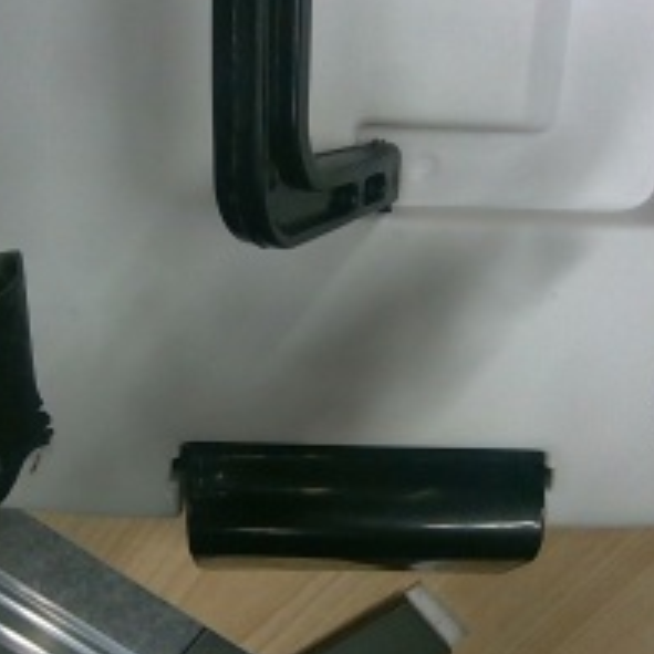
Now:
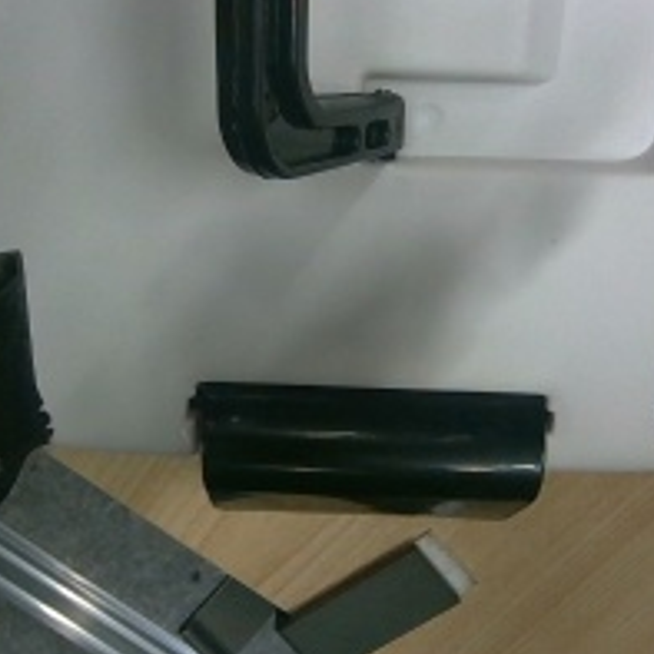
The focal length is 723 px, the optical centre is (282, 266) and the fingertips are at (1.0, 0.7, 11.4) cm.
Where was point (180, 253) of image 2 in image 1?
[165, 308]
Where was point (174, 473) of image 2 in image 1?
[152, 531]
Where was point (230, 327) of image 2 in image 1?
[216, 384]
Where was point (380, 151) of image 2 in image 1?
[376, 204]
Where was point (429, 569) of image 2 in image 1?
[420, 621]
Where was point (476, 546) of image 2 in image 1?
[468, 596]
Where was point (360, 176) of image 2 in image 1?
[356, 232]
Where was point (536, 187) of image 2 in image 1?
[534, 239]
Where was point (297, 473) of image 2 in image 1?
[287, 535]
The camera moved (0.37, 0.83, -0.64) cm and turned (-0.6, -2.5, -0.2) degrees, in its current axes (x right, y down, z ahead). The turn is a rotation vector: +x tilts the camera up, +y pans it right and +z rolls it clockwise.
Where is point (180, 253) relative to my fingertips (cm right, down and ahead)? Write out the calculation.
Same point in image 1: (165, 308)
Lens distortion: small
Corrected for the turn = (165, 308) rotated by (0.6, 2.5, 0.2) degrees = (197, 300)
Disparity in y = 300 - 253 = 47 px
Pixels from centre = 300 - 266 = 34 px
Depth = (focal length * move down - pixels from centre * move ahead) / disparity = (723 * 0.83 - 34 * (-0.64)) / 47 = (600.09 - (-21.76)) / 47 = 621.85 / 47 = 13.2 cm
Right of the camera = (x - centre x) * depth / focal length = (180 - 282) * 13.2 / 723 = -1.9 cm
Down from the camera = (y - centre y) * depth / focal length = (253 - 266) * 13.2 / 723 = -0.2 cm
Offset = (right, down, depth) - fingertips = (-1.9, -0.2, 13.2) - (1.0, 0.7, 11.4) = (-2.9, -0.9, 1.8) cm
If I closed now, would that point be between the fingertips? no
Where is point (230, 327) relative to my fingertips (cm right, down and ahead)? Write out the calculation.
Same point in image 1: (216, 384)
Lens distortion: small
Corrected for the turn = (216, 384) rotated by (0.6, 2.5, 0.2) degrees = (247, 376)
Disparity in y = 376 - 327 = 49 px
Pixels from centre = 376 - 266 = 110 px
Depth = (focal length * move down - pixels from centre * move ahead) / disparity = (723 * 0.83 - 110 * (-0.64)) / 49 = (600.09 - (-70.4)) / 49 = 670.49 / 49 = 13.7 cm
Right of the camera = (x - centre x) * depth / focal length = (230 - 282) * 13.7 / 723 = -1.0 cm
Down from the camera = (y - centre y) * depth / focal length = (327 - 266) * 13.7 / 723 = 1.2 cm
Offset = (right, down, depth) - fingertips = (-1.0, 1.2, 13.7) - (1.0, 0.7, 11.4) = (-2.0, 0.5, 2.3) cm
If I closed now, would that point be between the fingertips? no
